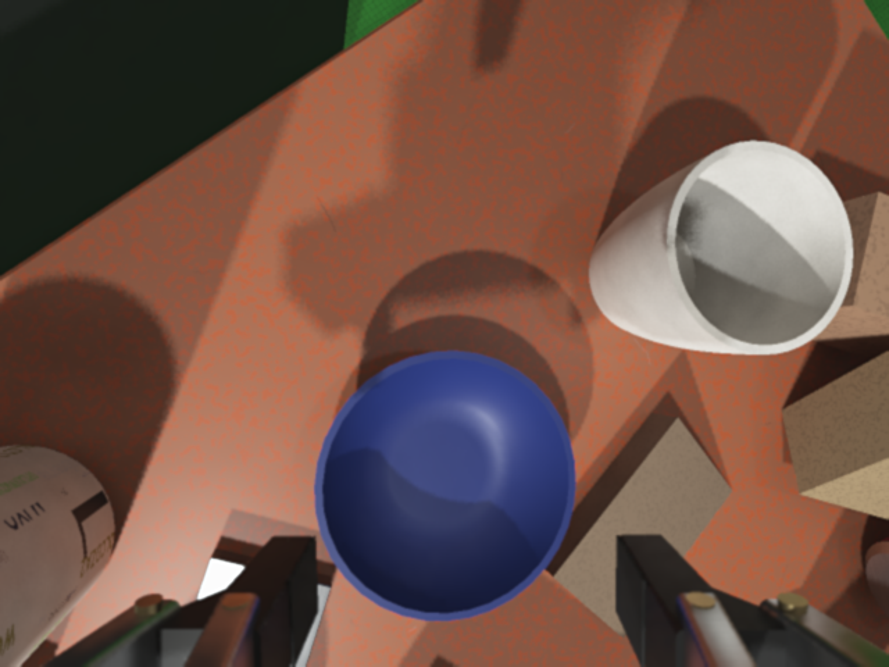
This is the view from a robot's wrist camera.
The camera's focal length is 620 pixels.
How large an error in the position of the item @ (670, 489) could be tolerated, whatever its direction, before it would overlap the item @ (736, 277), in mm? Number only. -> 32
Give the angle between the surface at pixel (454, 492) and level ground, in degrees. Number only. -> 0
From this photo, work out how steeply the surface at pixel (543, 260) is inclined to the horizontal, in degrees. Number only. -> 0
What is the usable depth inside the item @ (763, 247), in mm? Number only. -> 75
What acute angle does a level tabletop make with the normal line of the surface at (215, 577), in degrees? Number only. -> 90
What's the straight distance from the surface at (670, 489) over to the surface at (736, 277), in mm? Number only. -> 98
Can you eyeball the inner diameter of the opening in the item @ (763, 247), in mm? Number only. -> 68
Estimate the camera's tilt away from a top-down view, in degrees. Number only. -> 12
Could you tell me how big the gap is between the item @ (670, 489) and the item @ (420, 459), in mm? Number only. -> 12
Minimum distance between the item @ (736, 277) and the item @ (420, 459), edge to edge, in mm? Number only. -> 47
